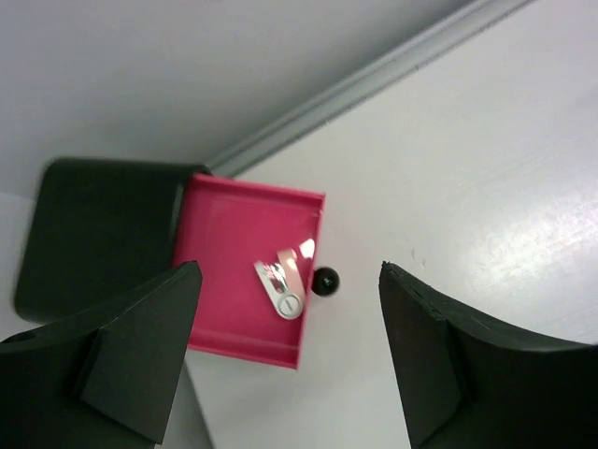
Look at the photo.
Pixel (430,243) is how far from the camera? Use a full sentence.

In this image, the depth of pixel (430,243) is roughly 44.9 cm.

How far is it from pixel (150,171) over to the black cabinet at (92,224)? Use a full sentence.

Pixel (150,171) and the black cabinet at (92,224) sit about 8.5 cm from each other.

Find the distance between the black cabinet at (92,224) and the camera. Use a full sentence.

The black cabinet at (92,224) lies at roughly 38.1 cm from the camera.

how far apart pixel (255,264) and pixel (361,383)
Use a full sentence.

The vector from pixel (255,264) to pixel (361,383) has a length of 20.5 cm.

